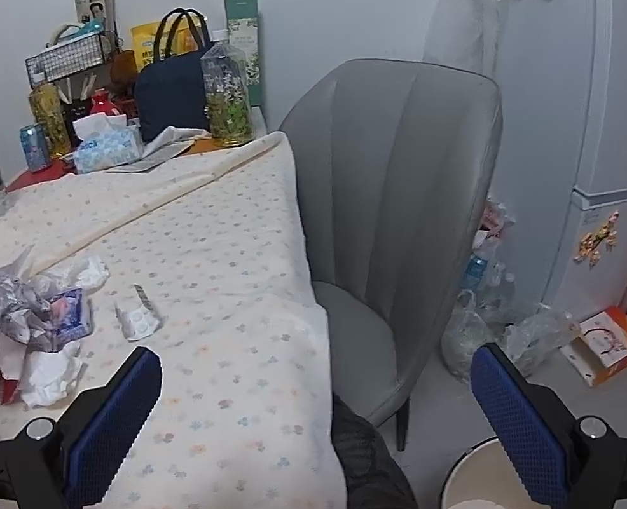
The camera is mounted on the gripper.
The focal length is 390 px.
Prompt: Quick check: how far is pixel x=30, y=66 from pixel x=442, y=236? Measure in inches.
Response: Somewhere around 44 in.

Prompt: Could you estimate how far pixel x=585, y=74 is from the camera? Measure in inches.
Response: It's roughly 27 in from the lens.

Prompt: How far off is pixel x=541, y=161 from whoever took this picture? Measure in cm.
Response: 93 cm, roughly.

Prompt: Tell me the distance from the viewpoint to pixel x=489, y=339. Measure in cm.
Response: Its depth is about 99 cm.

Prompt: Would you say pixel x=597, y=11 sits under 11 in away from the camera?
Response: Nope.

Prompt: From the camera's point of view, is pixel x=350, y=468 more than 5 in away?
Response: Yep.

